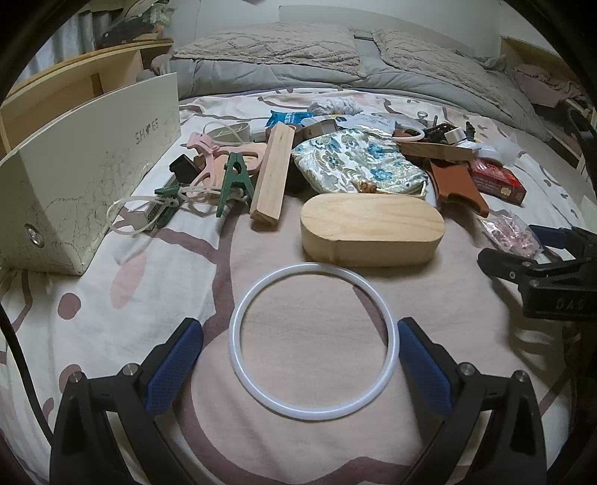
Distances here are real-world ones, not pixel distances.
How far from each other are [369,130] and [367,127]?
0.045m

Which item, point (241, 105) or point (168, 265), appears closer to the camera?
point (168, 265)

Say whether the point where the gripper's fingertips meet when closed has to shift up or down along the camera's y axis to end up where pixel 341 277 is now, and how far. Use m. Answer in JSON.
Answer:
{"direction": "up", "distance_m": 0.023}

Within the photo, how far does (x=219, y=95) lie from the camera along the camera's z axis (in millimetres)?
575

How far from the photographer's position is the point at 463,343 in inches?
3.53

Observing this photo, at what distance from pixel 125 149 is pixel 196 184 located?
101mm

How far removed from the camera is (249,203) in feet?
0.527

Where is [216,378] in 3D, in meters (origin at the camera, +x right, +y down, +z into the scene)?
(-0.035, 0.054, 0.086)

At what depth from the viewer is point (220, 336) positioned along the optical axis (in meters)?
0.100

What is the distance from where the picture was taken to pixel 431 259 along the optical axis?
12.7cm

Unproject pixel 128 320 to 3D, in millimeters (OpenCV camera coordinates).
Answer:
(-95, 37, 101)

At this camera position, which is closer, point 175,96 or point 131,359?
point 131,359

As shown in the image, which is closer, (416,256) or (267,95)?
(416,256)

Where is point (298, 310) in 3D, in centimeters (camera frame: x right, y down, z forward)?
(0.1, 2.7, 11.0)

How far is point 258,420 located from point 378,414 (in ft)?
0.163

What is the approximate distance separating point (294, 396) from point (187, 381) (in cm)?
4.9

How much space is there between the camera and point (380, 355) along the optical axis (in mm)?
93

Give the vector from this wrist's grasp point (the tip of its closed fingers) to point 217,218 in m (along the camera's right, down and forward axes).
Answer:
(-0.056, -0.062, 0.027)

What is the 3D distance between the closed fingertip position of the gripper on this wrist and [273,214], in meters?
0.064

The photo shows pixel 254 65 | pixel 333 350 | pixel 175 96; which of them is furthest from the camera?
pixel 254 65

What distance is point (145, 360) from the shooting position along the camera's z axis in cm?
6.7

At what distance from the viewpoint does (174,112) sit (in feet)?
0.866

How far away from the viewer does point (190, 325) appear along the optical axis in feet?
0.305

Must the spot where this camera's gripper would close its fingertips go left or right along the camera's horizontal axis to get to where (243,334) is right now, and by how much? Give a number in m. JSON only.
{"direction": "left", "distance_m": 0.025}

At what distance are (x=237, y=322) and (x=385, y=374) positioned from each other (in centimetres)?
7.3

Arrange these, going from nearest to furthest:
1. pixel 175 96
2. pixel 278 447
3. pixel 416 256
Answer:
pixel 278 447, pixel 416 256, pixel 175 96

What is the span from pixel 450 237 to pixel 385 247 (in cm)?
6.8
